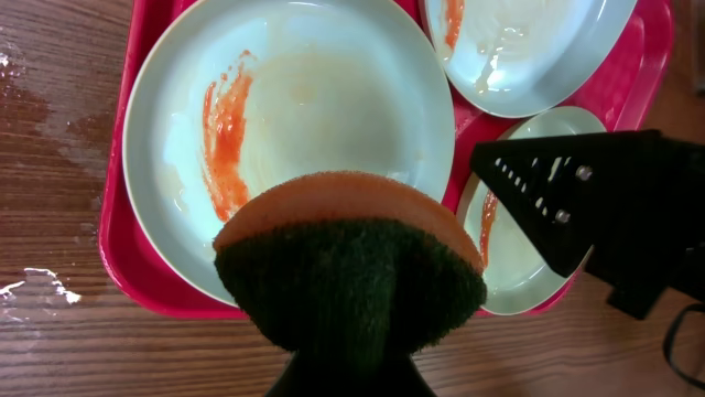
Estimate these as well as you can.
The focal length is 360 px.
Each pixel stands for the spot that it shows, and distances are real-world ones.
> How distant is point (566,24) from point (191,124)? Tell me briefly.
About 0.270 m apart.
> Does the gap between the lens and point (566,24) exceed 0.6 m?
No
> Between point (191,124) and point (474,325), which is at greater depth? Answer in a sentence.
I'd go with point (474,325).
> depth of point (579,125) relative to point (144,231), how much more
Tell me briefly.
0.122 m behind.
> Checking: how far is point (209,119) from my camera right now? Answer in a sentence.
Point (209,119) sits about 0.179 m away.
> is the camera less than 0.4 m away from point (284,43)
Yes
